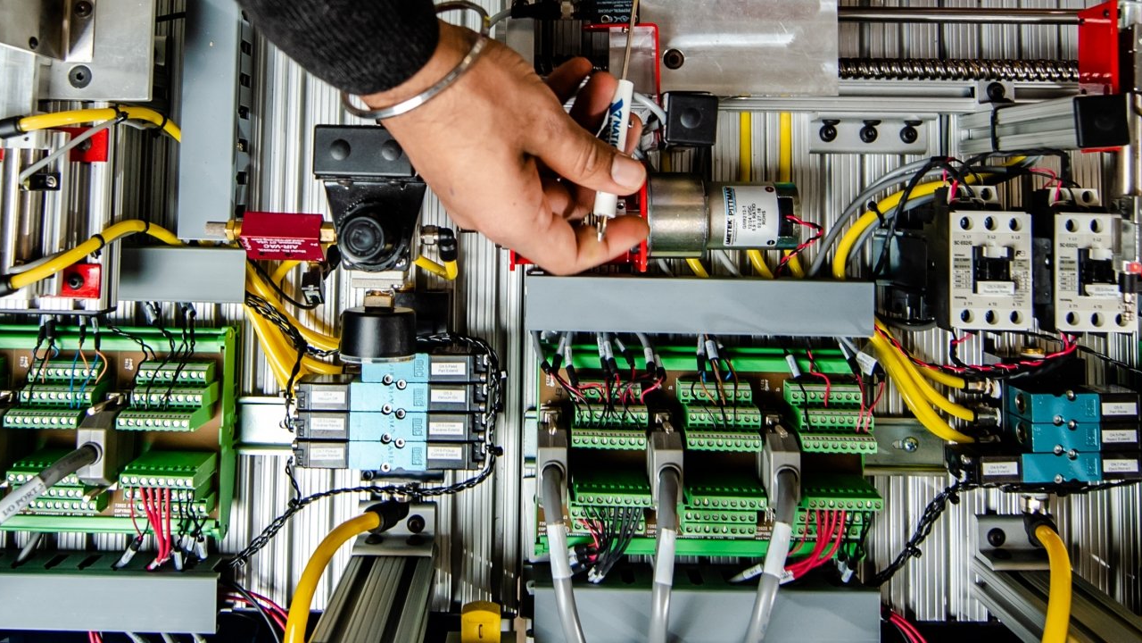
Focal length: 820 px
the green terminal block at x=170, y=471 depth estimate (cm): 46.3
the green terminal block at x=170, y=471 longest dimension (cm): 5.5
